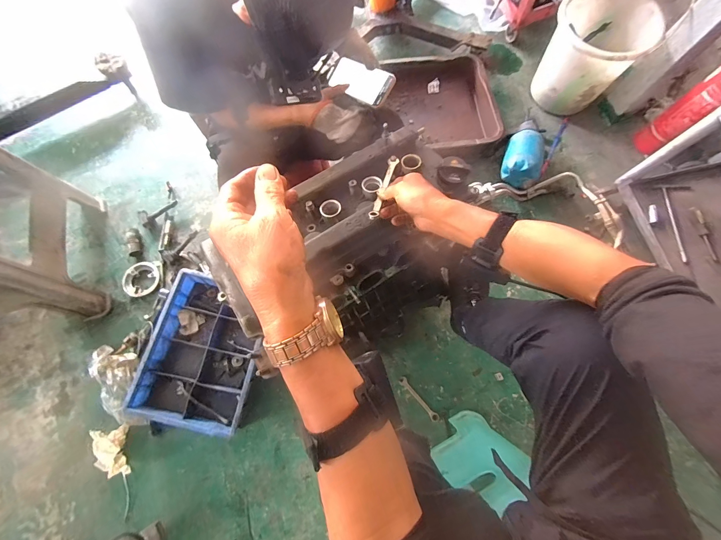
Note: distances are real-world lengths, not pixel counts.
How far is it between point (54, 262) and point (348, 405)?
109.0cm

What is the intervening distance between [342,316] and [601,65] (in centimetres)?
119.1

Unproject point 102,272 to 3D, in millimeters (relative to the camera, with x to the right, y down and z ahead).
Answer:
(-897, 10, 1080)

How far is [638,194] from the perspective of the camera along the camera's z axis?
3.446 ft

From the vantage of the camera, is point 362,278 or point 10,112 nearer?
point 362,278

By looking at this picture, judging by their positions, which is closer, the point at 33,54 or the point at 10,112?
the point at 10,112

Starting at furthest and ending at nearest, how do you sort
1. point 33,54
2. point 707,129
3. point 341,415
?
point 33,54, point 707,129, point 341,415

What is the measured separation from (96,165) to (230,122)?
792 millimetres

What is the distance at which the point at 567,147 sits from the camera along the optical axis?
1258 mm

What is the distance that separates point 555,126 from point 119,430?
1.858 meters

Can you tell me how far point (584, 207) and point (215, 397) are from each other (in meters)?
1.463

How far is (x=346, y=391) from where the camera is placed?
0.787 ft

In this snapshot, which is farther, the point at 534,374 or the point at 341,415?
the point at 534,374

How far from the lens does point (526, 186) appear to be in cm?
114.2

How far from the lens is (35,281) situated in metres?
0.838

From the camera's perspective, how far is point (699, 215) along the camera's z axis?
39.94 inches

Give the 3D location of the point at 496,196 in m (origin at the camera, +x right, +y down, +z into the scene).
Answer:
(0.489, -0.267, 1.122)

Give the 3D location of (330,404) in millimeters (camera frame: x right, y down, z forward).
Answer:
(-22, 99, 230)

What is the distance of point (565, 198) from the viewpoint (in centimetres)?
116.7

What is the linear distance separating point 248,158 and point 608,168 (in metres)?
1.348

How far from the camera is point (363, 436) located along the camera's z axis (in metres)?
0.237

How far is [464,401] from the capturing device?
39.20 inches

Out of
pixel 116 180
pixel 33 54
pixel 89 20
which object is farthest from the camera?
pixel 89 20
